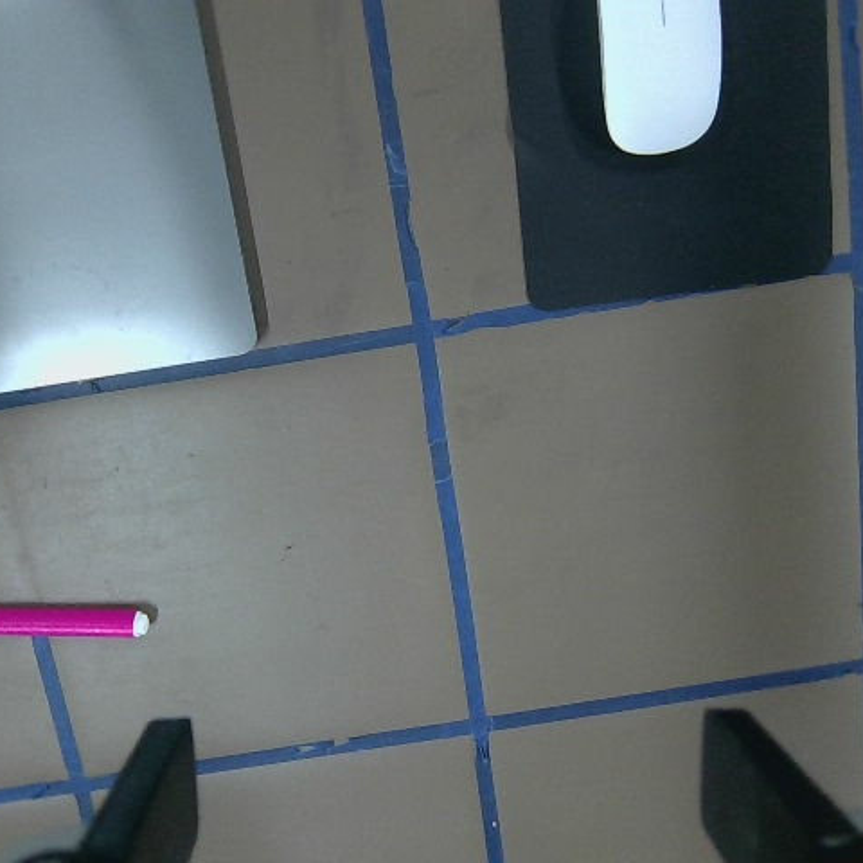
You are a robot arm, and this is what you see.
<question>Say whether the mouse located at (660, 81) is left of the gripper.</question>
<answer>No.</answer>
